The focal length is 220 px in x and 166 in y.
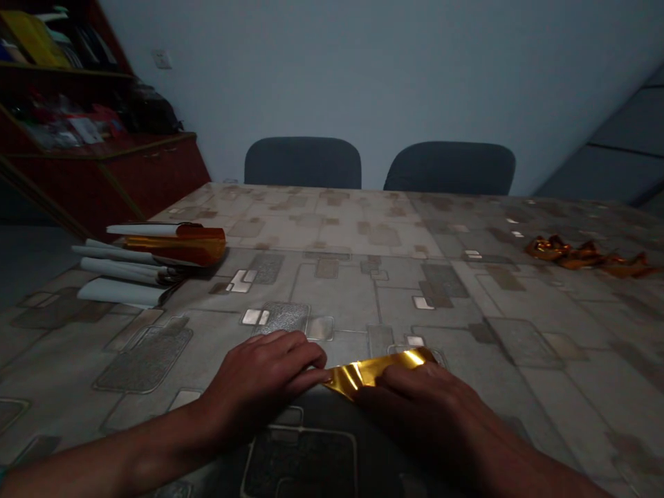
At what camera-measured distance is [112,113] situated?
44.71 inches

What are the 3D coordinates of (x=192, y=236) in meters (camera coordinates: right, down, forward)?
(-0.237, -0.029, 0.358)

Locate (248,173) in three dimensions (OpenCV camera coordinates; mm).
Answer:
(-288, -344, 729)

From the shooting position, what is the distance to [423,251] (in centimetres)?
44.2

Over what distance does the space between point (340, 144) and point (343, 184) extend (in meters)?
0.169

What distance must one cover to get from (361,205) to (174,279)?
484mm

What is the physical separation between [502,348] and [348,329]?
0.190m

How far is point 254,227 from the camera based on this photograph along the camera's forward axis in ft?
1.592

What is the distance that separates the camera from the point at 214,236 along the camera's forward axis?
364 millimetres

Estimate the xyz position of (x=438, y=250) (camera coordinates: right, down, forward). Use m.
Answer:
(0.211, 0.003, 0.447)

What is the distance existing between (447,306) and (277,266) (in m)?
0.278

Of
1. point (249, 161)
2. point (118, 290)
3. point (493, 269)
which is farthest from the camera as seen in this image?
point (249, 161)

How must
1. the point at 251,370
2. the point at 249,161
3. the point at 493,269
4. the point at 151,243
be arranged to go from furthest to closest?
the point at 249,161
the point at 493,269
the point at 151,243
the point at 251,370

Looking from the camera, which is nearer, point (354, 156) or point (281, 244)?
point (281, 244)

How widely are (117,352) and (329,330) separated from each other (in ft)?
0.813

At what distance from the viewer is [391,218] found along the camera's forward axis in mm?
550

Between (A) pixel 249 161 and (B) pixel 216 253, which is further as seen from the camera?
(A) pixel 249 161

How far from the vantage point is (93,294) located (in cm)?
30.0

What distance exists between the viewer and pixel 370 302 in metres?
0.323

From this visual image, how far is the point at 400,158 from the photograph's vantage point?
0.710 meters

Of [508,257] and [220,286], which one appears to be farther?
[508,257]

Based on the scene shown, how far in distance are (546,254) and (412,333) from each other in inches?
14.20

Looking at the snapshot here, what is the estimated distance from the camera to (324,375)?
0.224 m
